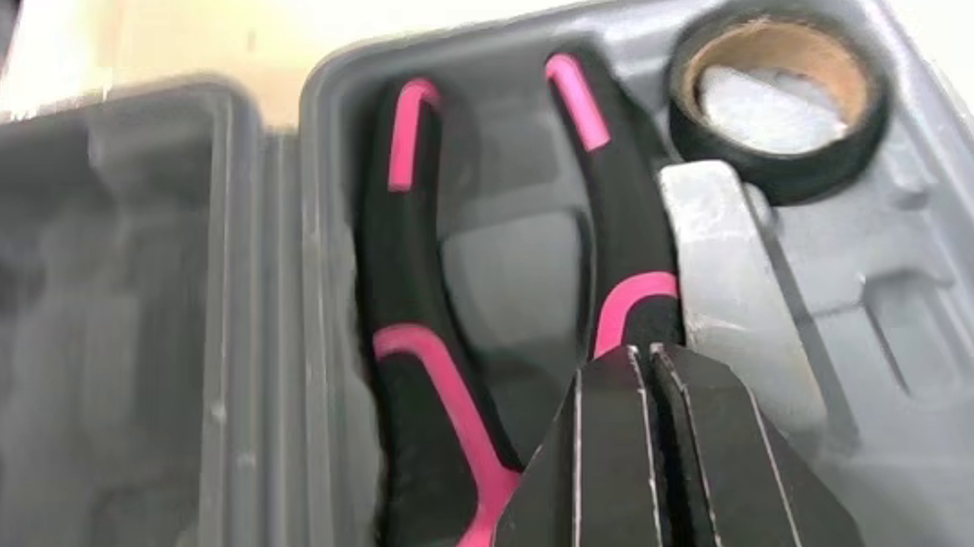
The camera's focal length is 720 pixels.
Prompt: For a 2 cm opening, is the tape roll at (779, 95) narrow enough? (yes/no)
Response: no

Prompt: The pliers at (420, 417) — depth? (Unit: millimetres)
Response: 106 mm, roughly.

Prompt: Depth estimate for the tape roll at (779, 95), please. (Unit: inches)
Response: Around 5 in.

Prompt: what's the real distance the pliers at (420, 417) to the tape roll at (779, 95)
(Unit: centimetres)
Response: Approximately 9 cm.

